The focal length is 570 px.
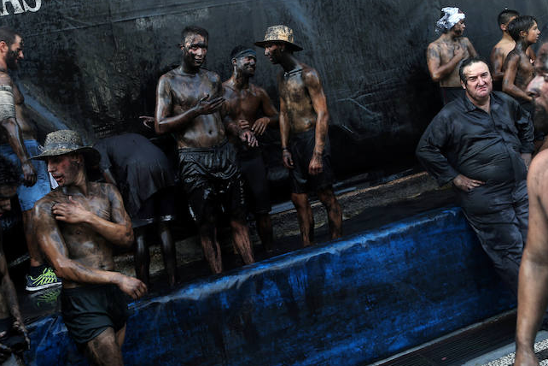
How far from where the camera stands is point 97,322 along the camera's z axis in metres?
3.30

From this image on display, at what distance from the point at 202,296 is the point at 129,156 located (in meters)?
1.78

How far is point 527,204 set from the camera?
4702 millimetres

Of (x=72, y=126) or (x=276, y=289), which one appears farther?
(x=72, y=126)

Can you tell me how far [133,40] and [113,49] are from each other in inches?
8.5

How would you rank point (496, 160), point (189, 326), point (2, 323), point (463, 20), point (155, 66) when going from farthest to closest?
point (463, 20)
point (155, 66)
point (496, 160)
point (189, 326)
point (2, 323)

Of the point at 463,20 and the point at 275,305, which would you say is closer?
the point at 275,305

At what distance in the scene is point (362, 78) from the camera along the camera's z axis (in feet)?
22.0

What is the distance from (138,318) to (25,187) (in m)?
2.14

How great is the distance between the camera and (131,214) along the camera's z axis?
5.10m

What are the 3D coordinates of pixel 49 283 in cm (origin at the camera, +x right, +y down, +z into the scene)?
(-200, 90, 508)

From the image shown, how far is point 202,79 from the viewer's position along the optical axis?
505 centimetres

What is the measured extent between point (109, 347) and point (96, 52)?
3143mm

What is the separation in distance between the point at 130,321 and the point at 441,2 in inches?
217

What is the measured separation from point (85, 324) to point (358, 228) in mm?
3442

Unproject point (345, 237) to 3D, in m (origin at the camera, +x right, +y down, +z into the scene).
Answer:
(0.55, 0.42, 4.43)

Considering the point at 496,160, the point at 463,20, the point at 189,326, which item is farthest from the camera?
the point at 463,20

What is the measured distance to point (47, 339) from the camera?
3553 millimetres

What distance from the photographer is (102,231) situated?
3323 millimetres

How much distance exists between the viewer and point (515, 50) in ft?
21.5

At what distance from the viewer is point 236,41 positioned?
5.99m

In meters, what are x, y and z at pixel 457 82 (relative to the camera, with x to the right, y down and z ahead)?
(2.15, -1.18, 6.71)
